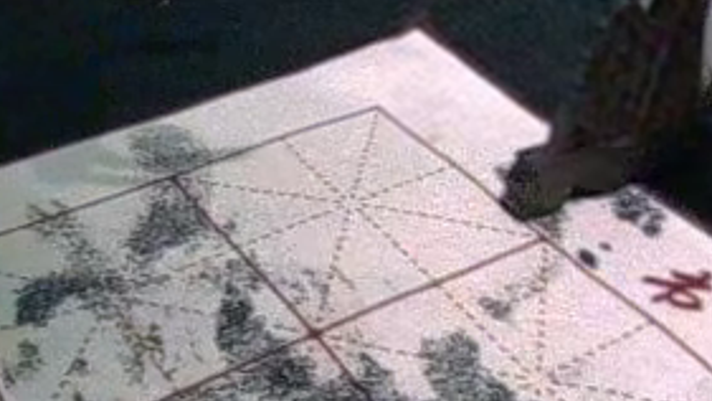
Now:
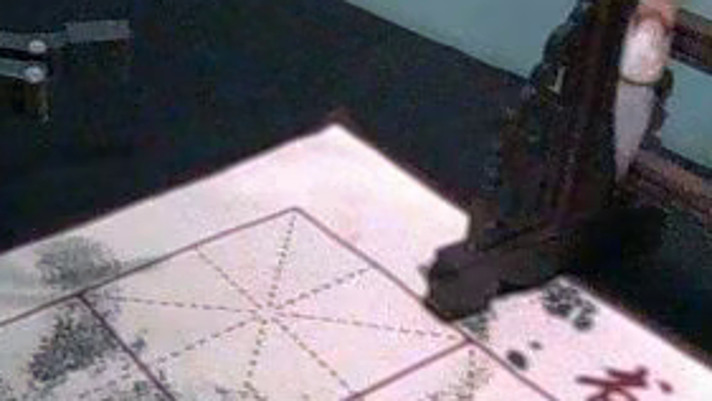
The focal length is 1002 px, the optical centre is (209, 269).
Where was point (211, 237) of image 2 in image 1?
[297, 130]
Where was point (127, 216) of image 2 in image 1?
[216, 107]
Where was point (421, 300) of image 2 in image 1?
[498, 199]
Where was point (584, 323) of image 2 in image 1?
[652, 228]
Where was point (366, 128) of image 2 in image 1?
[445, 34]
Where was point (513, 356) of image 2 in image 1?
[583, 255]
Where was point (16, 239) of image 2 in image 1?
[110, 124]
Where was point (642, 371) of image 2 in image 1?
[706, 275]
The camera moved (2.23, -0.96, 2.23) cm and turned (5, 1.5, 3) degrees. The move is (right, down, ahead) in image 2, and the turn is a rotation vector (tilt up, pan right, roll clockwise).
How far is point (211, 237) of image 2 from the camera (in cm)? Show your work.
Match in image 1: (297, 130)
Lens distortion: small
Corrected for the turn = (297, 130) rotated by (-5, -1.5, -3) degrees = (265, 215)
Shift in x = 265 − 211 = 54 px
Pixels from centre = 265 − 209 = 56 px
Depth = (focal length × move right − pixels from centre × move ahead) / shift = (1002 × 2.23 − 56 × 2.23) / 54 = (2234.46 − 124.88) / 54 = 2109.58 / 54 = 39.1 cm
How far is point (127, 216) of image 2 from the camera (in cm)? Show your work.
Match in image 1: (216, 107)
Lens distortion: small
Corrected for the turn = (216, 107) rotated by (-5, -1.5, -3) degrees = (184, 196)
Shift in x = 184 − 127 = 57 px
Pixels from centre = 184 − 209 = -25 px
Depth = (focal length × move right − pixels from centre × move ahead) / shift = (1002 × 2.23 − (-25) × 2.23) / 57 = (2234.46 − (-55.75)) / 57 = 2290.21 / 57 = 40.2 cm
